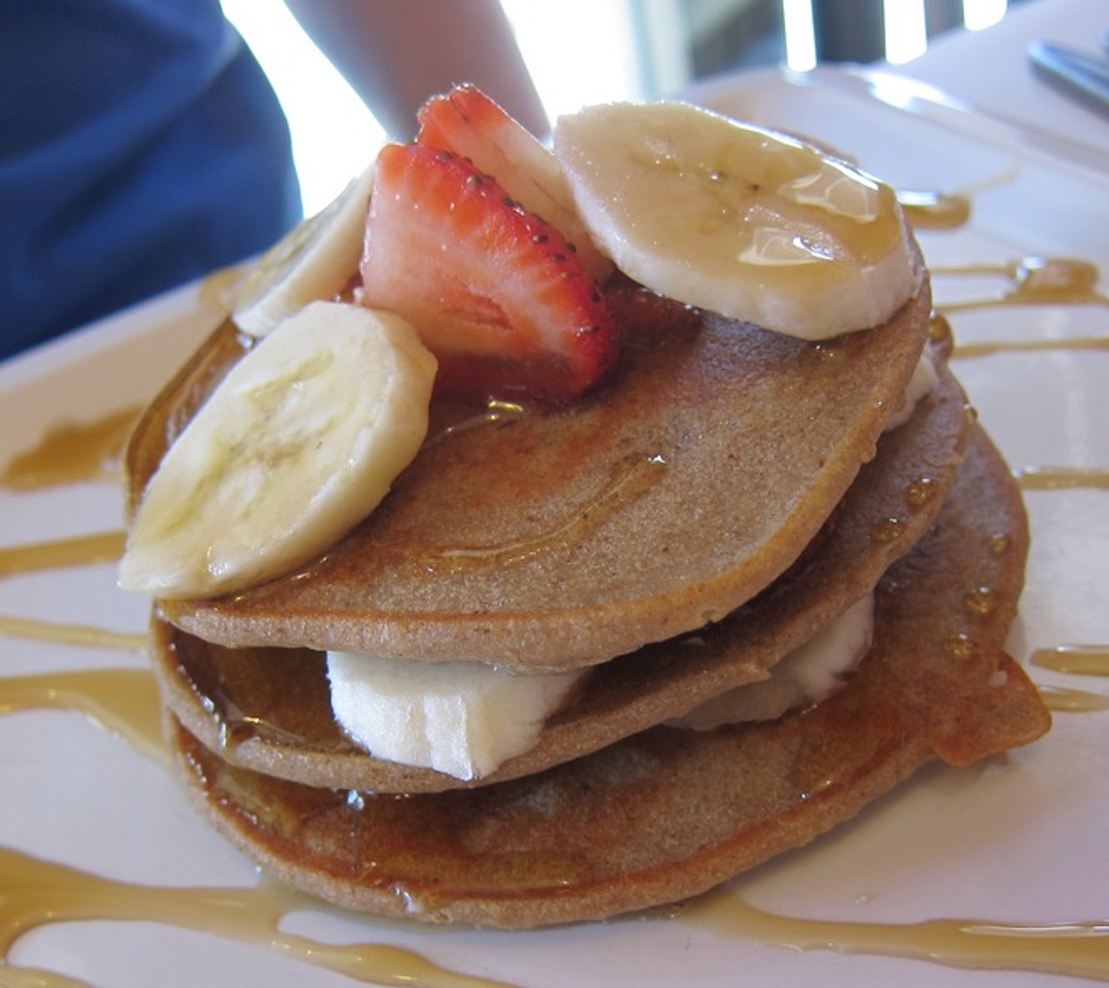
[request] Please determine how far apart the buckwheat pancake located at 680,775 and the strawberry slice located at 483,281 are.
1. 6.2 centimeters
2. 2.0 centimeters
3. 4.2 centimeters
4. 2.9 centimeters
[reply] 1
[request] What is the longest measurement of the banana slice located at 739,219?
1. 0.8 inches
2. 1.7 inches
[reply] 2
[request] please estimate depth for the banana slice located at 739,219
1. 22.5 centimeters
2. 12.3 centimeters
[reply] 1
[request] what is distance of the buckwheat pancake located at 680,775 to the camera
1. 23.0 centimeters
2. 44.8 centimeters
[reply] 1
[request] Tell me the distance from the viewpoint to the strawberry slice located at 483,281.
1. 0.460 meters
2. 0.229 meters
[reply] 2
